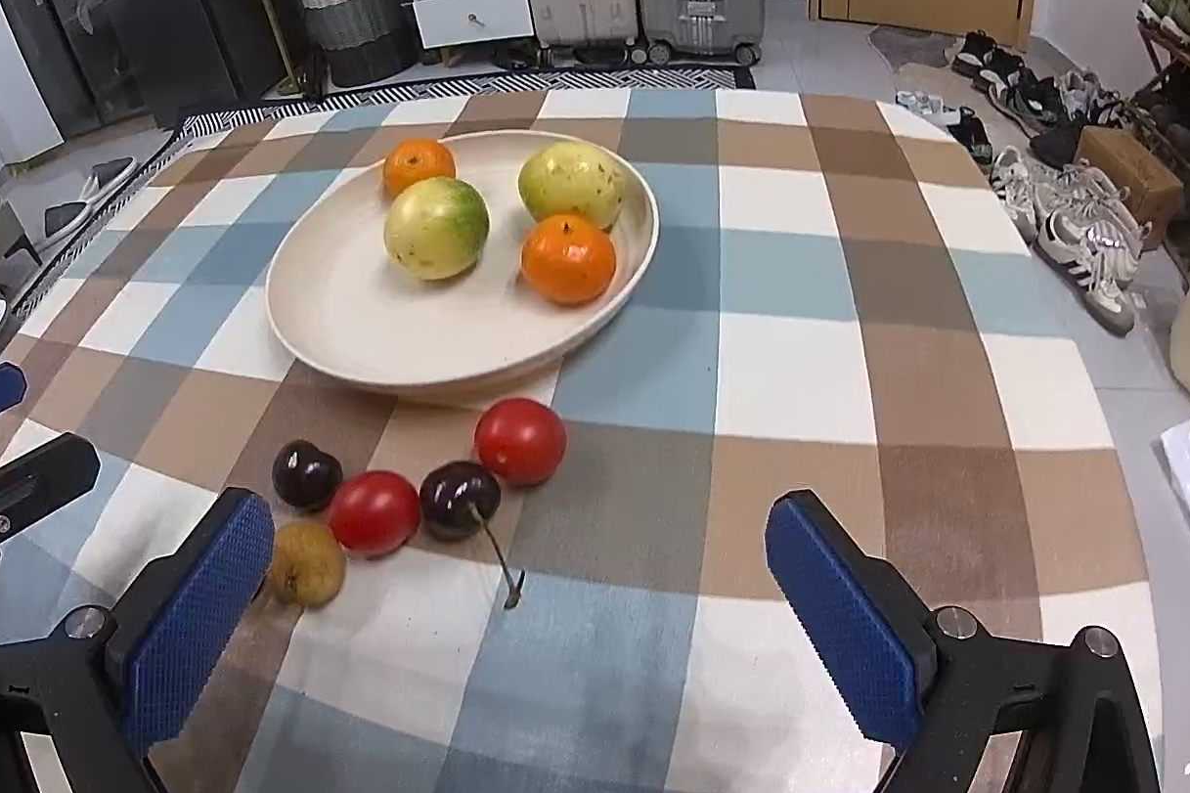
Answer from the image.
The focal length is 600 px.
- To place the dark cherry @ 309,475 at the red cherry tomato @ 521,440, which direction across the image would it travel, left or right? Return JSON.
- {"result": "right"}
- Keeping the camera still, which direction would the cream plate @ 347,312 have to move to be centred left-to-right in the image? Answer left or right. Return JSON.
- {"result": "right"}
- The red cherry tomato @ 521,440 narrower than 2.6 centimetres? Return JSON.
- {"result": false}
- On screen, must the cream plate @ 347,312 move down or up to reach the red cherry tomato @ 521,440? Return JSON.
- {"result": "down"}
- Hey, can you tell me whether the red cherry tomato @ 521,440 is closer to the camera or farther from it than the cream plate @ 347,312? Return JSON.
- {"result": "closer"}
